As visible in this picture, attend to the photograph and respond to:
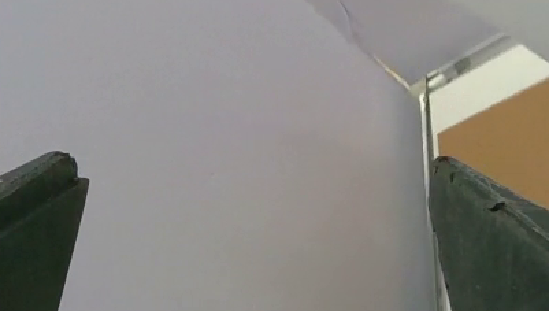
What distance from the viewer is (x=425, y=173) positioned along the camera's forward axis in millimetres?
759

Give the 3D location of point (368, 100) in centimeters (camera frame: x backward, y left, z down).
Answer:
(-76.2, -12.2, -7.2)

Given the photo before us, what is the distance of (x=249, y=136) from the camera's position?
0.579 meters

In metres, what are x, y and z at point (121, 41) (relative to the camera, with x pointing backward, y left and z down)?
(-0.511, 0.134, -0.100)

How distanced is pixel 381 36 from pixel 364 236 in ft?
0.936

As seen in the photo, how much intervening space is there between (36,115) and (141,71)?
0.113 m

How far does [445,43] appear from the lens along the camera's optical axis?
0.783 meters

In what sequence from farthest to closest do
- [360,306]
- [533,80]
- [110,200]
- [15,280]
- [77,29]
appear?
[533,80] → [360,306] → [77,29] → [110,200] → [15,280]

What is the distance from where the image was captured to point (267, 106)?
61.6 cm

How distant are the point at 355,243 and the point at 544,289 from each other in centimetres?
55.0

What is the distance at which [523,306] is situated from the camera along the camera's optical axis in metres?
0.094

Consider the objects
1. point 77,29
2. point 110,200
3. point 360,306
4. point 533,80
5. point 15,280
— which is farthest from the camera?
point 533,80

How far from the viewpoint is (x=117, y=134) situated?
0.472m

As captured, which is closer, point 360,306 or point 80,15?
point 80,15

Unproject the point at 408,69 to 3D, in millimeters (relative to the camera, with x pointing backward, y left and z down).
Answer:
(-829, -189, -123)

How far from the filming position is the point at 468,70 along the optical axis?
77.3 centimetres

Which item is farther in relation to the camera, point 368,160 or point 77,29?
point 368,160

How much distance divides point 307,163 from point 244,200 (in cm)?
10.8

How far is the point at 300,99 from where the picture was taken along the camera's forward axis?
66.2cm

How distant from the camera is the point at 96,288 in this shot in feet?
1.357

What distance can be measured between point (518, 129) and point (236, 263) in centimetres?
35.4

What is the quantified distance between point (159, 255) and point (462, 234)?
1.189ft

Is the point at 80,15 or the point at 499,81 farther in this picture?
the point at 499,81
